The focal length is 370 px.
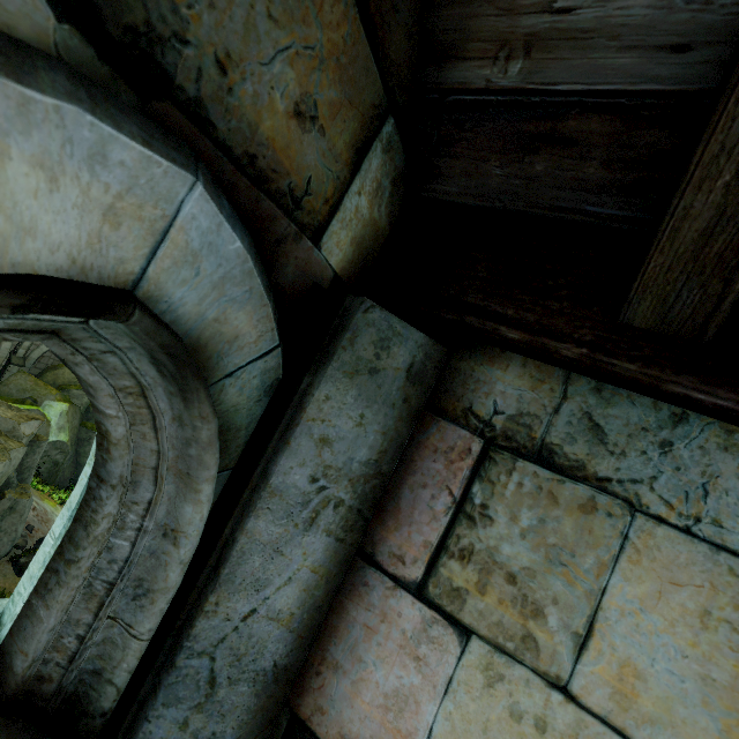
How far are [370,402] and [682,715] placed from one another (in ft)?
2.91

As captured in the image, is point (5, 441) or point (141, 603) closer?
point (141, 603)

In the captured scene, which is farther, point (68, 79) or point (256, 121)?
point (256, 121)

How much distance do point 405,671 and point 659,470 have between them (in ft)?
2.56

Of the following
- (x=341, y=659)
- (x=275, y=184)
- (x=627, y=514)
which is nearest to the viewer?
(x=275, y=184)

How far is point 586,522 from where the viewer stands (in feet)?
2.88

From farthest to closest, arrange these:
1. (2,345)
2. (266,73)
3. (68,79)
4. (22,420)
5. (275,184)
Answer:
1. (2,345)
2. (22,420)
3. (275,184)
4. (266,73)
5. (68,79)

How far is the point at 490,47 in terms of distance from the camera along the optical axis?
3.12 ft

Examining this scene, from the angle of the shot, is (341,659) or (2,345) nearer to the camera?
(341,659)

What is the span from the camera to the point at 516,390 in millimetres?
1024

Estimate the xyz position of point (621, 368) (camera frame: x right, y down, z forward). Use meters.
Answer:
(0.60, 0.00, 0.89)

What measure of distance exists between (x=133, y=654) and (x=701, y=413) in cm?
142

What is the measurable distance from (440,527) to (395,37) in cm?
128

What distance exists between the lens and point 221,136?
67 cm

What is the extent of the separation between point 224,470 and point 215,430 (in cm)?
17

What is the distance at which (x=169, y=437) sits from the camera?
0.82 metres

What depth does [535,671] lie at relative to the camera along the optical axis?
827mm

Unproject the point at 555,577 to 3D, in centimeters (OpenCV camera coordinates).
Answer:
(44, 49, 87)

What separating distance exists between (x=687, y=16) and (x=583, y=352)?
705 mm

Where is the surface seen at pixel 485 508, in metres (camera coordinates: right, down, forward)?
(0.30, 0.36, 0.96)

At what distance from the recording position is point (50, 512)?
19.1 m

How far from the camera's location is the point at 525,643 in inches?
33.4

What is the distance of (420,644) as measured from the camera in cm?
92
